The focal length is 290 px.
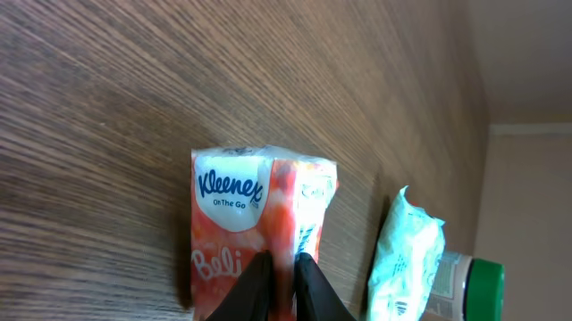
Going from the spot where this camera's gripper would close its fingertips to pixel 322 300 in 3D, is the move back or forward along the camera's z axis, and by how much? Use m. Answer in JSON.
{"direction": "back", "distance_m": 0.032}

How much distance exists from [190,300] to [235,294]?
0.07 m

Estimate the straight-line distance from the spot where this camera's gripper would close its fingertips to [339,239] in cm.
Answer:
12.7

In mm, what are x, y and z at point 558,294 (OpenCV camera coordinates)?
(545, 268, 571)

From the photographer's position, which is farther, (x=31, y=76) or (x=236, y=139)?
(x=236, y=139)

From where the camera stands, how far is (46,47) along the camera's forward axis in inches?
3.35

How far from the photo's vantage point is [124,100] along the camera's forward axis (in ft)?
0.33

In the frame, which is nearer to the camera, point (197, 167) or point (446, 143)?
point (197, 167)

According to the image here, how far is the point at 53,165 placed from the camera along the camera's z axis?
87mm

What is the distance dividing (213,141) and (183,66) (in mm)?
33

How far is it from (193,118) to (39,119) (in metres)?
0.05

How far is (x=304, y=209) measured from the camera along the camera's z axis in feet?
0.28

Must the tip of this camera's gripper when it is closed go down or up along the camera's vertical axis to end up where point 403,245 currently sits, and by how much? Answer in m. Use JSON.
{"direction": "down", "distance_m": 0.036}

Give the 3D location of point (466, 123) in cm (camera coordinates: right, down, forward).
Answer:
(32.7, -6.5, 51.3)

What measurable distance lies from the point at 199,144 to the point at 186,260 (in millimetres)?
50

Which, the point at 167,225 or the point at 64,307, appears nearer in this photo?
the point at 64,307

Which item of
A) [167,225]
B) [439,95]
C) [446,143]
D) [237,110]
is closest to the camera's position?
[167,225]

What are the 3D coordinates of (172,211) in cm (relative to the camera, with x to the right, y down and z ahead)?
(-4.5, 2.1, 11.7)

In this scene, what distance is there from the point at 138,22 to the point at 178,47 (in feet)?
0.05

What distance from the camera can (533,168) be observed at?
0.67 m

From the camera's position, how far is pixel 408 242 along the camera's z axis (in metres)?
0.24

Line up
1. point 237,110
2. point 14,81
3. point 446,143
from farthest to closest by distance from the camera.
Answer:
point 446,143, point 237,110, point 14,81

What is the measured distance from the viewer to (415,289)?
24.6cm

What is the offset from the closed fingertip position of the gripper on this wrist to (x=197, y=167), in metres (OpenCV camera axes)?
(-0.029, -0.032, 0.004)

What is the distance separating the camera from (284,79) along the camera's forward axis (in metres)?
0.16

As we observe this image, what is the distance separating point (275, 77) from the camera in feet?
0.51

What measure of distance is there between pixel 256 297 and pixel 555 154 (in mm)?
869
